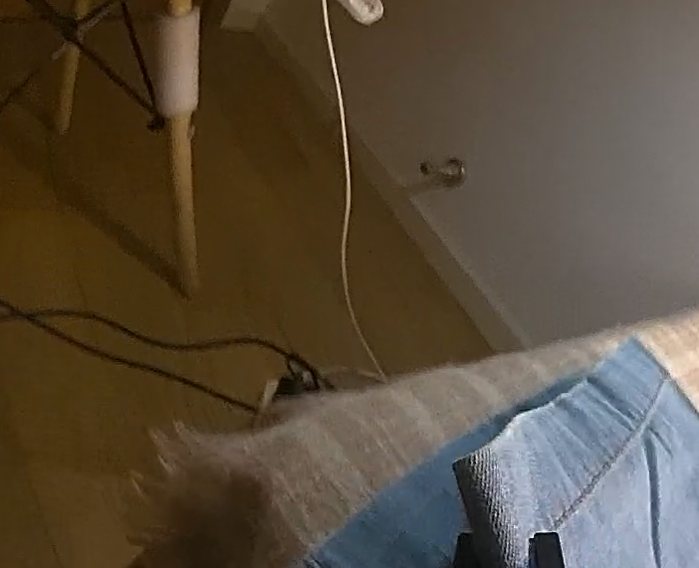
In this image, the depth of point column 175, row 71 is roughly 553 mm.
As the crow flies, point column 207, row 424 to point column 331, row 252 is 392 mm.
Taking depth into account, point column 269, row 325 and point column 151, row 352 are 168 mm apart.
